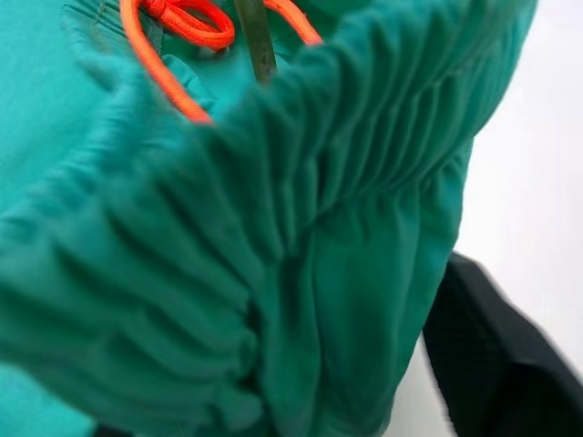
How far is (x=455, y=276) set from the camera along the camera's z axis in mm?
73

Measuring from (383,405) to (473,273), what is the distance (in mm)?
32

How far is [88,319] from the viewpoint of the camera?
0.064 meters

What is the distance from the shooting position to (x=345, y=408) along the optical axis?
70 mm

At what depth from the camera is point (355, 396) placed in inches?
2.73

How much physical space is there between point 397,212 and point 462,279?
20 mm

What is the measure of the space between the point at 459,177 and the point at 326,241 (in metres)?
0.030

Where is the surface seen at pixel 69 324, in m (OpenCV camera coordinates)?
(-0.039, 0.019, 0.063)

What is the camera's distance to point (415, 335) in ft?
0.235

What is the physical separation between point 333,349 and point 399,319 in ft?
0.045

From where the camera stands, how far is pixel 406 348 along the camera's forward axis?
0.233 feet

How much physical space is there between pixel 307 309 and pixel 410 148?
35mm

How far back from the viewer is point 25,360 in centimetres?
5.9

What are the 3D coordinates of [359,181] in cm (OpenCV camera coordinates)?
(1.3, -0.7, 6.5)

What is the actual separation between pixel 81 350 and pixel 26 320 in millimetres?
11

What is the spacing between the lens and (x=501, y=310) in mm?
66

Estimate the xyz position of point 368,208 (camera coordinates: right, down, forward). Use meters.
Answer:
(0.015, -0.002, 0.066)

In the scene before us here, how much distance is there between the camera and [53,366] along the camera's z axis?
2.46 inches
